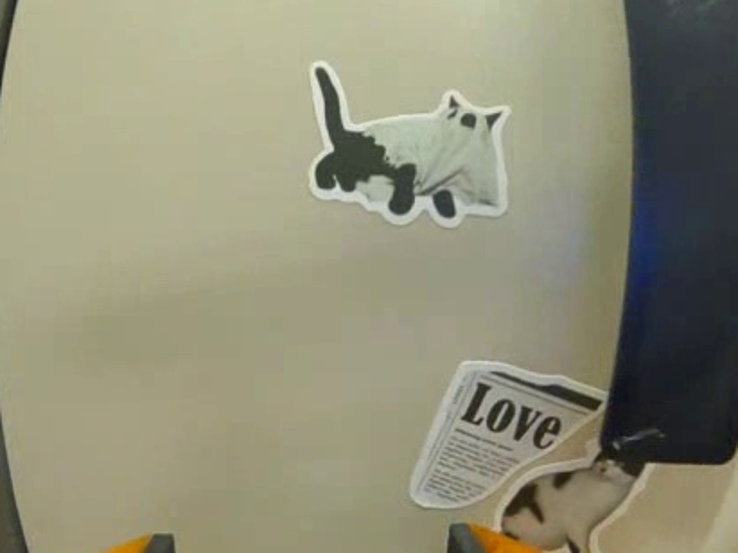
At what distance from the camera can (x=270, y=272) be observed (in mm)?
199

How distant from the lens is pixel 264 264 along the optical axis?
199 millimetres

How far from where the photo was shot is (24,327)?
18.9cm

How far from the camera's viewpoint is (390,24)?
7.68 inches

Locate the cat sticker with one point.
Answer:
[415, 148]

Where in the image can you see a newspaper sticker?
(501, 430)

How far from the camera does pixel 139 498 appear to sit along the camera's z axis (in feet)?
0.664

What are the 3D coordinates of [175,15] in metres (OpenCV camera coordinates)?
(-0.070, -0.112, 0.186)

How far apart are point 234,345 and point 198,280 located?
2.9 centimetres

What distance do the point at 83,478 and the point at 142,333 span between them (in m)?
0.077

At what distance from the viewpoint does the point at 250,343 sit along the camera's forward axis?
0.659 ft

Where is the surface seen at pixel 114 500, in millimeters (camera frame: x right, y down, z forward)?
(-102, 104, 201)

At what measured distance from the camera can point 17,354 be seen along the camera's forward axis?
0.622 ft

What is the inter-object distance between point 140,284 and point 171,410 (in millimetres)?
55

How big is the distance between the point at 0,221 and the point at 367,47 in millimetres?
156

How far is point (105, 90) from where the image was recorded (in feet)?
0.607
